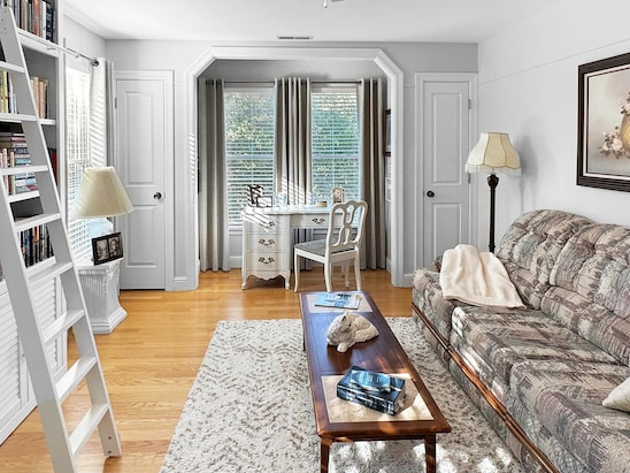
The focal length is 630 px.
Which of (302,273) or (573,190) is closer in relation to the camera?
(573,190)

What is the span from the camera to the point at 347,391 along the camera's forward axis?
254 cm

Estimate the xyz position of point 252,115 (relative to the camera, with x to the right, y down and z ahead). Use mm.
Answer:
(-735, -1416, 7357)

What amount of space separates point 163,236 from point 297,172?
1.80 meters

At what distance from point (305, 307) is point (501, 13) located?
9.26 ft

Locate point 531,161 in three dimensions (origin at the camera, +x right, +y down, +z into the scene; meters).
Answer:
(1.75, -0.60, 5.05)

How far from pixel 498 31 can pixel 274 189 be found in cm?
302

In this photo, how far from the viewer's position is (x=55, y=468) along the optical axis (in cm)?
226

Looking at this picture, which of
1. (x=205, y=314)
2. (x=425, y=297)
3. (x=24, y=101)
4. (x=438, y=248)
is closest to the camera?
(x=24, y=101)

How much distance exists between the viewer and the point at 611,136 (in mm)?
3860

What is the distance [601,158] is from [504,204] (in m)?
1.69

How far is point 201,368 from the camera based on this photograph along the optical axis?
157 inches

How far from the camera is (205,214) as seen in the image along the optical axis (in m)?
7.27

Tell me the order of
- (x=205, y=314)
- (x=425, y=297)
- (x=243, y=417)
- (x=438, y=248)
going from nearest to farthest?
(x=243, y=417) < (x=425, y=297) < (x=205, y=314) < (x=438, y=248)

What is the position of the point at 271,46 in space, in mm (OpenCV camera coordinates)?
(-424, -1867, 6168)

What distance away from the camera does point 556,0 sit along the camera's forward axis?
445 cm

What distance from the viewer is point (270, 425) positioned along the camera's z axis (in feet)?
10.3

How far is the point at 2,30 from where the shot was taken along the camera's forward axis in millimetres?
2563

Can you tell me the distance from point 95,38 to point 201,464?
4344 millimetres

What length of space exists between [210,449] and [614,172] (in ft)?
9.35

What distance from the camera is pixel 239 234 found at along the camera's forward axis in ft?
24.6

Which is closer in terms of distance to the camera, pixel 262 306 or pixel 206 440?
pixel 206 440
